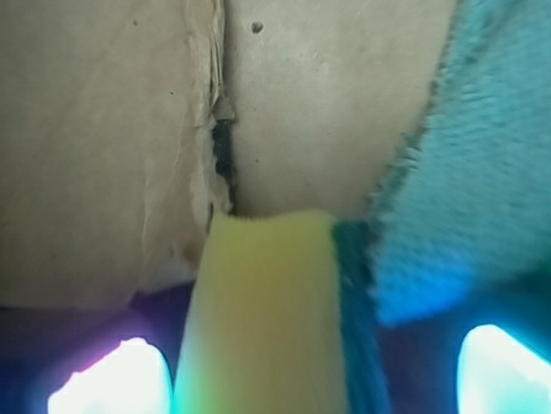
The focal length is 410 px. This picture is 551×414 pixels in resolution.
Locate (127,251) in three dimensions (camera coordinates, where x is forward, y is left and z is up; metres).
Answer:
(0.106, 0.038, -0.012)

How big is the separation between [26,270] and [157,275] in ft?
0.13

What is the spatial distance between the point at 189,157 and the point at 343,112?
3.9 cm

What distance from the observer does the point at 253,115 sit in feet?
0.33

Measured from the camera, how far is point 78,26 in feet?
0.34

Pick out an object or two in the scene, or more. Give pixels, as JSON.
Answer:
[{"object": "teal rag", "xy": [536, 127]}, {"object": "green sponge", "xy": [271, 346]}]

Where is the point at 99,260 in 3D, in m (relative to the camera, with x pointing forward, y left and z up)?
(0.108, 0.046, -0.014)

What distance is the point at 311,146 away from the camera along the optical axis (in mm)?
99

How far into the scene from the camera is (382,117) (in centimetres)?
9.6

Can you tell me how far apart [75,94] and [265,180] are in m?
0.05

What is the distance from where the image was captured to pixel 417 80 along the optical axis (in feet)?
0.31

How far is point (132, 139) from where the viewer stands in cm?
10.3

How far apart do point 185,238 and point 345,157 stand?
44 mm

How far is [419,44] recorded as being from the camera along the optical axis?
0.09 metres

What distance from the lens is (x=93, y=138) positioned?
10.5 cm
